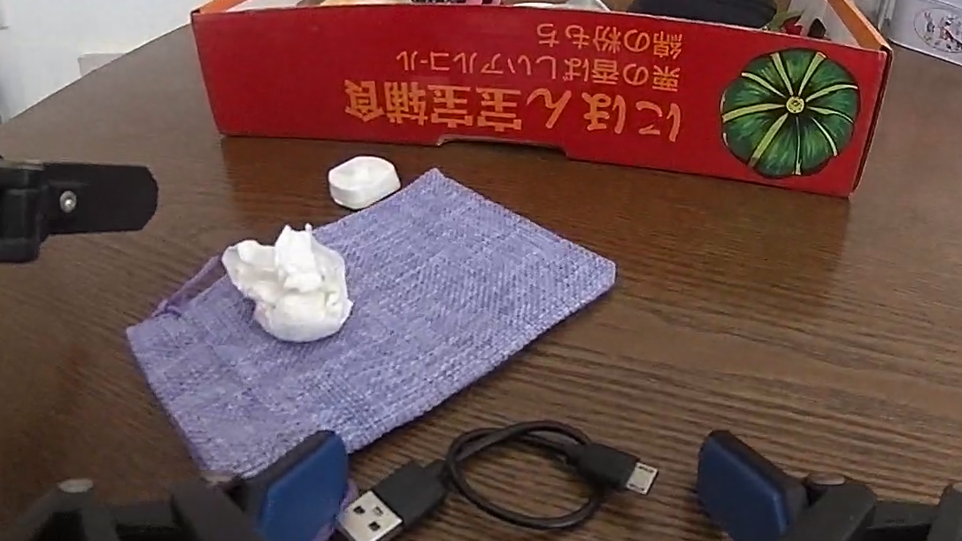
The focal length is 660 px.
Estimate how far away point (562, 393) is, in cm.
18.3
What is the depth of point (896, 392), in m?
0.179
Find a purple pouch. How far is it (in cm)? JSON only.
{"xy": [380, 320], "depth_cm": 20.3}
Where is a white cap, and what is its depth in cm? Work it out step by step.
Position in the image: (362, 183)
Opposite edges: (330, 197), (394, 165)
Span in the image = sqrt((394 - 330)**2 + (197 - 165)**2) = 72 px
True span ~ 3.0 cm
Distance from the camera = focal length * true span / span in the image = 660 * 3.0 / 72 = 27.5 cm
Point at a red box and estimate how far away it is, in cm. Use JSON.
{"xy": [542, 89], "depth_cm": 27.0}
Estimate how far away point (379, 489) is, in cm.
15.2
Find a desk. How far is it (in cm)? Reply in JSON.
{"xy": [879, 357], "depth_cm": 19.2}
